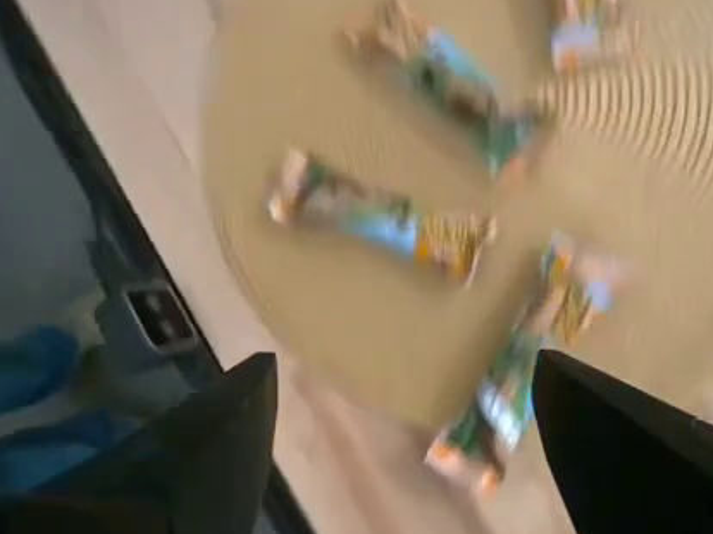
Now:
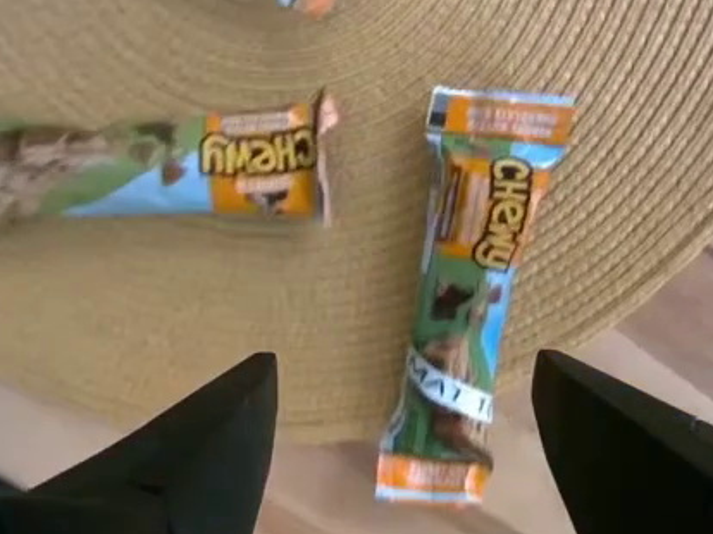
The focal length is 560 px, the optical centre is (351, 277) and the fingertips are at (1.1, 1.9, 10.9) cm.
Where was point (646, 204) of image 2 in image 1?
[660, 353]
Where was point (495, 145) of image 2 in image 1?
[572, 277]
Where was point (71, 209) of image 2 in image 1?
[344, 225]
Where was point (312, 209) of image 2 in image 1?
[462, 278]
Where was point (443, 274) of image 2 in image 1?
[520, 338]
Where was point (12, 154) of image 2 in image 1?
[331, 187]
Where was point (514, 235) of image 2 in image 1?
[567, 336]
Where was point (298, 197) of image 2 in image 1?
[457, 269]
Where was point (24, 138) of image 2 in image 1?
[339, 182]
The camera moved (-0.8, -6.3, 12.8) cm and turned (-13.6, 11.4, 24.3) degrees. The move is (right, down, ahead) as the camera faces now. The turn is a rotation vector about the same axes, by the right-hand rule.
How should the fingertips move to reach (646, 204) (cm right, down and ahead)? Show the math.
In image 1: (660, 353)
Lens distortion: small
Without the rotation = (660, 353) rotated by (13.6, -11.4, -24.3) degrees = (511, 119)
Disparity in x = 511 - 646 = -135 px
Pixels from centre = 511 - 351 = 160 px
Depth = (focal length × move right - pixels from centre × move ahead) / disparity = (560 × (-0.8) - 160 × 12.8) / (-135) = (-448 - 2048) / (-135) = -2496 / (-135) = 18.5 cm
Right of the camera = (x - centre x) × depth / focal length = (646 - 351) × 18.5 / 560 = 9.7 cm
Down from the camera = (y - centre y) × depth / focal length = (204 - 277) × 18.5 / 560 = -2.4 cm
From the fingertips = (right, down, depth) - fingertips = (9.7, -2.4, 18.5) - (1.1, 1.9, 10.9) = (8.6, -4.3, 7.6) cm
Between the fingers? no
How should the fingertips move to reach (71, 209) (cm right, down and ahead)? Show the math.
In image 1: (344, 225)
Lens distortion: small
Without the rotation = (344, 225) rotated by (13.6, -11.4, -24.3) degrees = (178, 119)
Disparity in x = 178 - 71 = 107 px
Pixels from centre = 178 - 351 = -173 px
Depth = (focal length × move right - pixels from centre × move ahead) / disparity = (560 × (-0.8) - (-173) × 12.8) / 107 = (-448 - (-2214.4)) / 107 = 1766.4 / 107 = 16.5 cm
Right of the camera = (x - centre x) × depth / focal length = (71 - 351) × 16.5 / 560 = -8.2 cm
Down from the camera = (y - centre y) × depth / focal length = (209 - 277) × 16.5 / 560 = -2.0 cm
From the fingertips = (right, down, depth) - fingertips = (-8.2, -2.0, 16.5) - (1.1, 1.9, 10.9) = (-9.3, -3.9, 5.6) cm
Between the fingers? no
